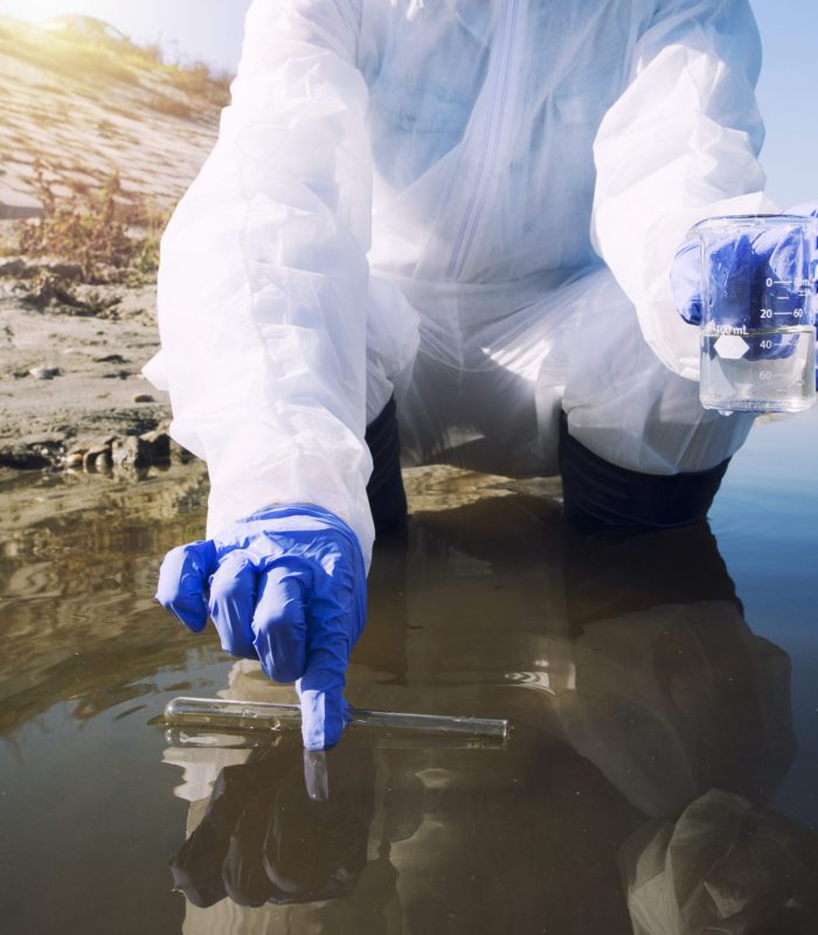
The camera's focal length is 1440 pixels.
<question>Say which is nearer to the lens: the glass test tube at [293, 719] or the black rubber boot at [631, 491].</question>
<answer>glass test tube</answer>
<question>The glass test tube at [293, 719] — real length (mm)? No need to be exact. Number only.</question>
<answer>181</answer>
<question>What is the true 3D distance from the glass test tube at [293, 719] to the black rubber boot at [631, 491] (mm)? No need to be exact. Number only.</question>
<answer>461</answer>
